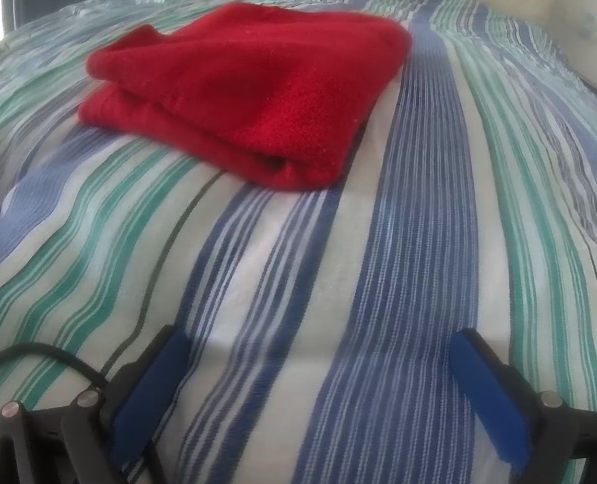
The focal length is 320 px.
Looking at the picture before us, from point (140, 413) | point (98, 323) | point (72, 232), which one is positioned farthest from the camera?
point (72, 232)

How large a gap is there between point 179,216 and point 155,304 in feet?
0.131

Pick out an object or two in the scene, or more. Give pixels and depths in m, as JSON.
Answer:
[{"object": "folded red cloth", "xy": [246, 90], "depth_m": 0.147}, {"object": "bed", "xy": [418, 246], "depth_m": 0.126}]

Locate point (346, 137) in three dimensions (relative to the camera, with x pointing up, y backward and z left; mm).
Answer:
(50, -147, -22)

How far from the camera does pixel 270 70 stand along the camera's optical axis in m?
0.150

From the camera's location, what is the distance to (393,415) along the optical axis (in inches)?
3.23

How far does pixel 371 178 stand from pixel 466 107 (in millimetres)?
144

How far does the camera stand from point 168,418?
3.19 inches

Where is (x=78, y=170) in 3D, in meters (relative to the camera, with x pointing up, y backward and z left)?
(0.037, -0.140, 0.118)

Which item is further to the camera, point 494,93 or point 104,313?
point 494,93

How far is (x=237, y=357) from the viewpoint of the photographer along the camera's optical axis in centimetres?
9.2

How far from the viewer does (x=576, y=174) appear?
186 millimetres

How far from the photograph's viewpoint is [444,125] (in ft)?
0.639

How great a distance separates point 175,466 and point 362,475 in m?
0.053

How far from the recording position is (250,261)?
11.6 centimetres

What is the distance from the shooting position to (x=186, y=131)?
152 mm

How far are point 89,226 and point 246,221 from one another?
7.0 cm

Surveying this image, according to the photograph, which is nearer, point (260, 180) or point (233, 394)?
point (233, 394)
